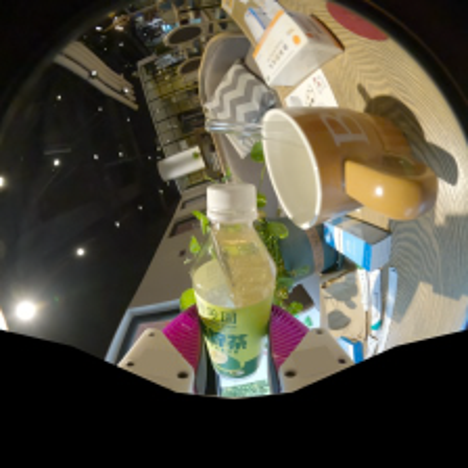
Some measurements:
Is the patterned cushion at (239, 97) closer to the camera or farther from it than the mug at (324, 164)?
farther

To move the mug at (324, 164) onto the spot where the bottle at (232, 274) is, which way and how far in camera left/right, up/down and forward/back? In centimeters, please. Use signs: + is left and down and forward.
[4.6, 5.7, 1.5]

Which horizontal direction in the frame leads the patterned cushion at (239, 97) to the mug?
right

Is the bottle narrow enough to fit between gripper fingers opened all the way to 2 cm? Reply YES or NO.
NO

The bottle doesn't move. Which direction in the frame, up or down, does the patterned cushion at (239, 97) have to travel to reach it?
down

